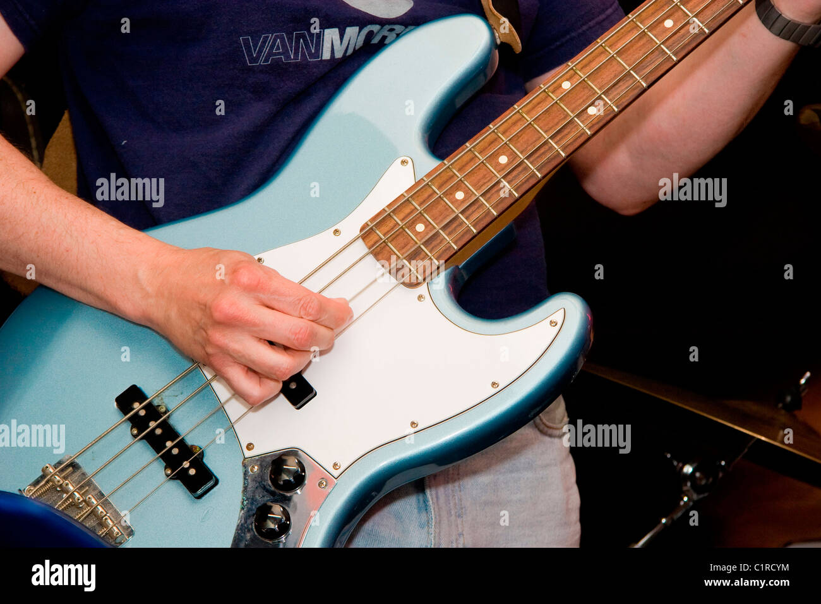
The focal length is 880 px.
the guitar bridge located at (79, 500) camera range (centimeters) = 61.8
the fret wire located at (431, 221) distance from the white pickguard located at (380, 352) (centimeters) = 10.8
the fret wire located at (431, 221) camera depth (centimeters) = 66.4
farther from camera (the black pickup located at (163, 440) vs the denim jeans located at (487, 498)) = denim jeans
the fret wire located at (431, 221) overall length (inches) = 2.3
